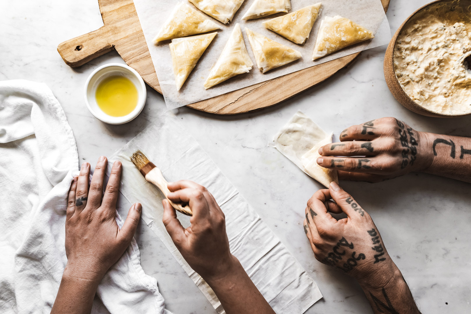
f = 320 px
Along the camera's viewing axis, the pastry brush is 18.5 inches out.
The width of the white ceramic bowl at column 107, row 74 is 3.5 inches.
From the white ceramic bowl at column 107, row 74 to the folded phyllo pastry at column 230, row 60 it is 7.3 inches.
